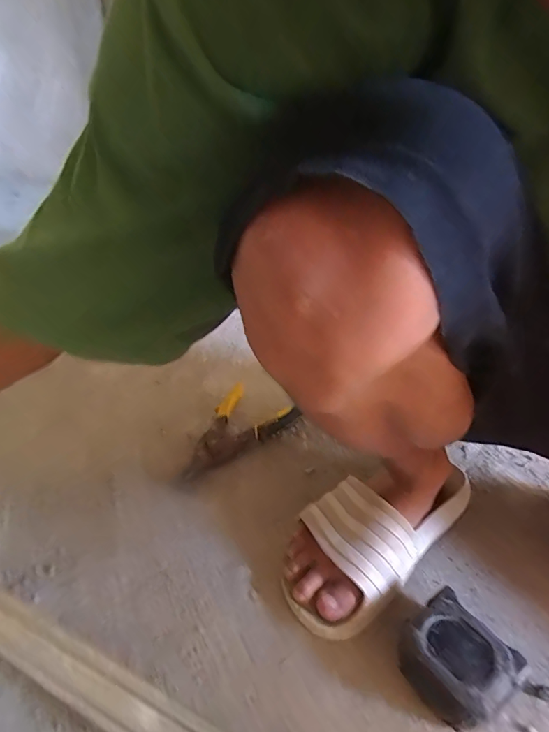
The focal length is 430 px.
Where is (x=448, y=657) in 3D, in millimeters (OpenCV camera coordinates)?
(138, 232, 342)

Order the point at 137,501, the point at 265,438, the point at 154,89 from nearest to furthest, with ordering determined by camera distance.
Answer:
the point at 154,89, the point at 137,501, the point at 265,438

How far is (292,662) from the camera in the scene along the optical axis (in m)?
0.377

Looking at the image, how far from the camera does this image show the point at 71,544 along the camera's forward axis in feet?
1.575

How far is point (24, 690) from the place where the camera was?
1.141ft

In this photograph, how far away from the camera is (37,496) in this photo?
20.87 inches

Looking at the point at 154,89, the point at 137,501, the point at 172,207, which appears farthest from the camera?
the point at 137,501

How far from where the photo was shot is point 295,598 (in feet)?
1.324

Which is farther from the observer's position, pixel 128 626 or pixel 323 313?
pixel 128 626

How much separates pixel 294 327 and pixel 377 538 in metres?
0.335

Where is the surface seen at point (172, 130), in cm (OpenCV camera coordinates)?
(-4.6, -10.8, 19.6)

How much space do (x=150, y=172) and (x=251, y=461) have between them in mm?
432

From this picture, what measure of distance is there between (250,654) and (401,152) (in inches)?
16.21

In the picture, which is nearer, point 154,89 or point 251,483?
point 154,89

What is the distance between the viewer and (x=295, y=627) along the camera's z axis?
402 mm

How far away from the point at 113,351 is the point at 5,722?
0.965 feet

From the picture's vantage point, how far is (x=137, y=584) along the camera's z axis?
43.8 cm

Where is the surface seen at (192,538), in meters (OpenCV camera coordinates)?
(-0.093, 0.196, 0.487)

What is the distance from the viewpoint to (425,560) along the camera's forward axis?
1.492 feet

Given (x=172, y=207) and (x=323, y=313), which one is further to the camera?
(x=172, y=207)

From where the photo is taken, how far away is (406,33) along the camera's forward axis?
0.157m

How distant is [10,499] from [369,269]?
0.553 meters

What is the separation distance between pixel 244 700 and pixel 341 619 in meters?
0.103
